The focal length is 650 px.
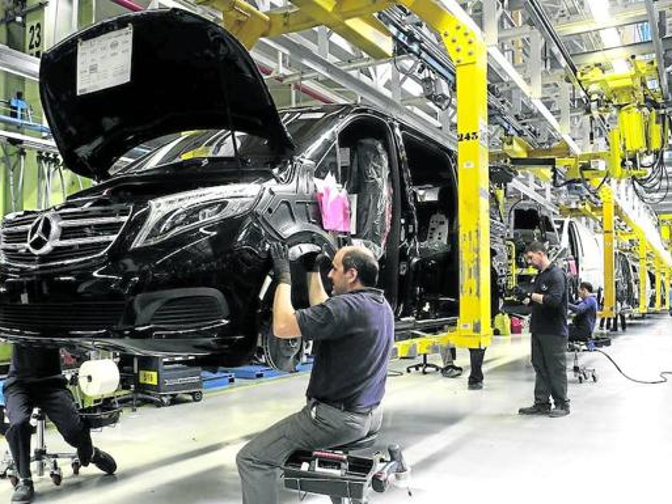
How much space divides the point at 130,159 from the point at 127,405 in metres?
2.47

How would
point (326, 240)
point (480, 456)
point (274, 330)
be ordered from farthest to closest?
point (480, 456), point (326, 240), point (274, 330)

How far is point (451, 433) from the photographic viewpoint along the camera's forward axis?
517cm

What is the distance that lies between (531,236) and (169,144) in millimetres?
6933

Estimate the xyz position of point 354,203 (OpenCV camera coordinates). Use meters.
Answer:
(0.11, -0.30, 3.98)

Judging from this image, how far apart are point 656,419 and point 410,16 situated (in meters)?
4.21

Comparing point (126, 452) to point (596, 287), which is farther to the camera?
point (596, 287)

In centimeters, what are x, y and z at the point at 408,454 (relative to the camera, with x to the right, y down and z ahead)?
(51, 143, 456)

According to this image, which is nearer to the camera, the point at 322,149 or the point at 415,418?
the point at 322,149

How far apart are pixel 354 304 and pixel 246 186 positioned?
70 cm

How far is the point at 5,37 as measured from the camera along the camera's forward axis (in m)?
6.16

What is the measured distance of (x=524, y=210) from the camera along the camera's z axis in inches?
393

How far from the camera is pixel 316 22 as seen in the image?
16.1ft

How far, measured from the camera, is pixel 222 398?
7.06 m

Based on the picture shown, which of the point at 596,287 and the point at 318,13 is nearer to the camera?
the point at 318,13

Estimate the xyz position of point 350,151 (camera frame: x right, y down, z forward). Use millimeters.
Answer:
(93, -646, 4151)

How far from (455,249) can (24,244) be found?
361cm

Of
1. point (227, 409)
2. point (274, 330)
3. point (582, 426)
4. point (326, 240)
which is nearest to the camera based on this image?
point (274, 330)

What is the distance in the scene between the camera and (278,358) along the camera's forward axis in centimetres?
291

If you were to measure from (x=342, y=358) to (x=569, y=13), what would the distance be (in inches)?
276

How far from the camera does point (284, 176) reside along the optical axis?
3.02 metres

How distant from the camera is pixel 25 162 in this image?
19.9ft

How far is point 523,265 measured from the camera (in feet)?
29.7
